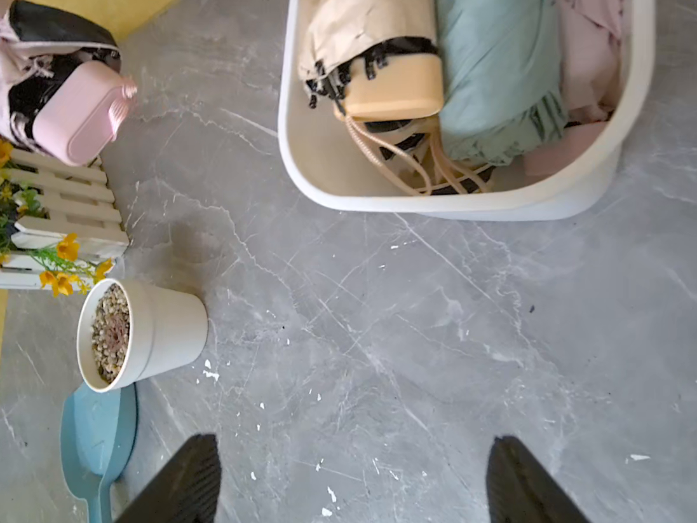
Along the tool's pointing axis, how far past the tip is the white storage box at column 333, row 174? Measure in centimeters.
16.0cm
